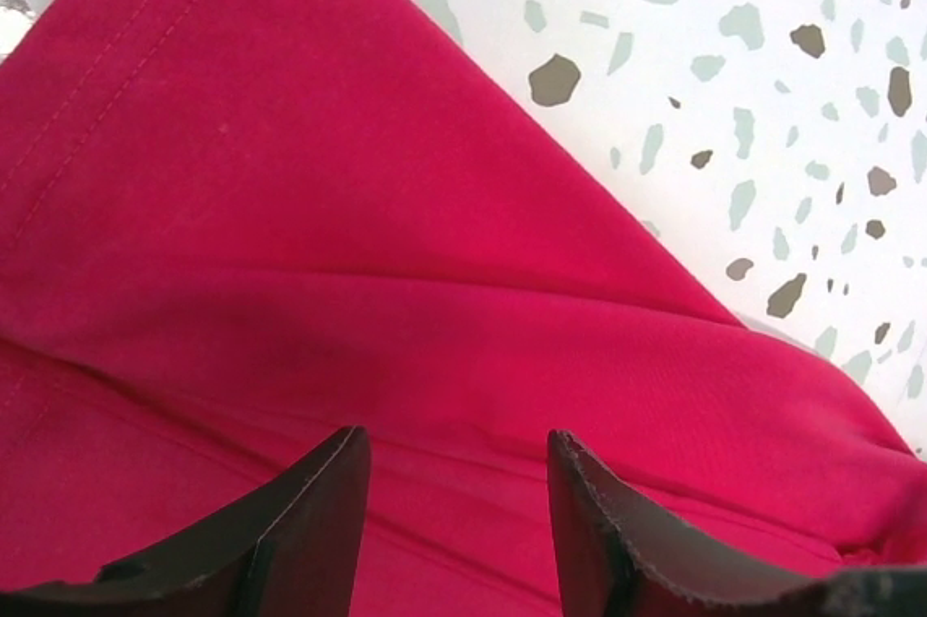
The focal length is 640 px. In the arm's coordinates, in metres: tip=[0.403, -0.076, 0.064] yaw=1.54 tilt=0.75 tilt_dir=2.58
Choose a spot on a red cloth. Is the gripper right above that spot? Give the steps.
Red cloth: at (265, 224)
Where the gripper would land: (394, 387)
Gap right in the image ≈ -0.034 m
Gap up in the image ≈ 0.049 m
Image right, in the arm's axes = (cos(yaw), sin(yaw)) = (cos(1.54), sin(1.54)) = (0.031, 1.000)
Image up, in the arm's axes = (-sin(yaw), cos(yaw)) = (-1.000, 0.031)
Move = gap right × image right + gap up × image up = -0.034 × (0.031, 1.000) + 0.049 × (-1.000, 0.031) = (-0.050, -0.032) m
Target = tip + move = (0.403, -0.076) + (-0.050, -0.032) = (0.353, -0.108) m
Length of the move = √((-0.050)² + (-0.032)²) = 0.059 m
Lined up (within 0.02 m)? 0.059 ≥ 0.02, so no
